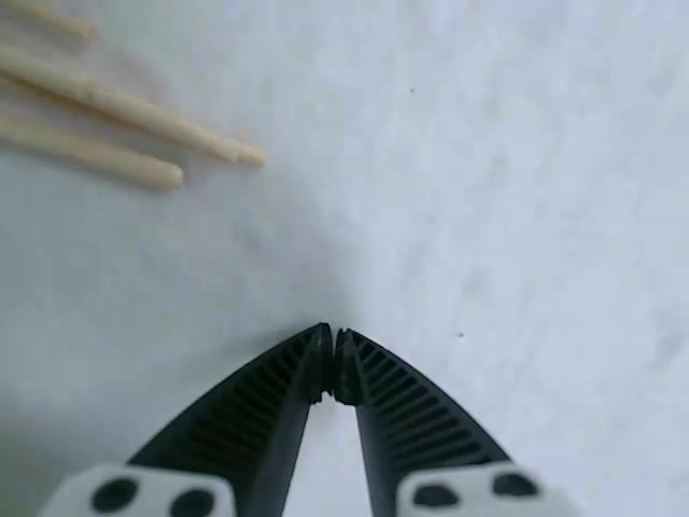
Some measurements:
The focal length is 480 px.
Query: Work out how far the point at (357, 310) is from the camera's viewpoint.
Result: roughly 0.145 m
Query: Camera-to-point at (238, 242) range?
Result: roughly 0.136 m
Query: What is the distance between the point at (547, 194) and the point at (391, 186), measured point to point?
Result: roughly 0.049 m
Query: What's the distance to the point at (333, 87) from the camera position?
Result: roughly 0.132 m
Query: how far away is the point at (391, 186) from the camera in this shot
Result: roughly 0.140 m
Query: Estimate how far from the lens the point at (547, 194) is.
Result: roughly 0.149 m
Query: Let me know the depth of the point at (176, 288).
Result: roughly 0.136 m
